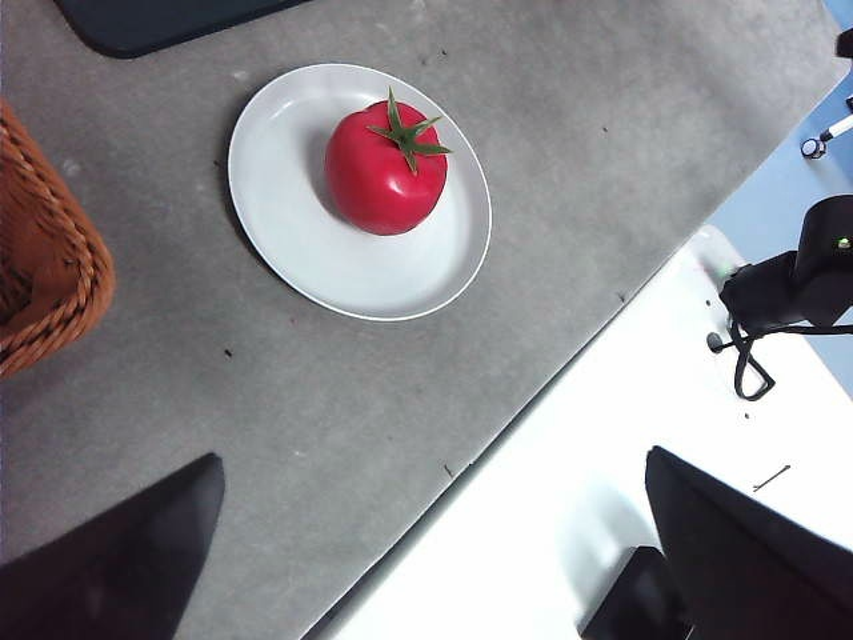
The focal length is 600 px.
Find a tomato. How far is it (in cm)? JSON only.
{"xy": [385, 170], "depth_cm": 36.3}
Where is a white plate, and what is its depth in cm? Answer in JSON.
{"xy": [299, 240], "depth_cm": 39.3}
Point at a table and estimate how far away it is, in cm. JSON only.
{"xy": [572, 175], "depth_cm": 52.5}
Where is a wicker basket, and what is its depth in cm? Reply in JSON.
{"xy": [41, 254], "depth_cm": 29.4}
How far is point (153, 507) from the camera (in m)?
0.098
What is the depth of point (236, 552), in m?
0.333
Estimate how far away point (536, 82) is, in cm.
53.5
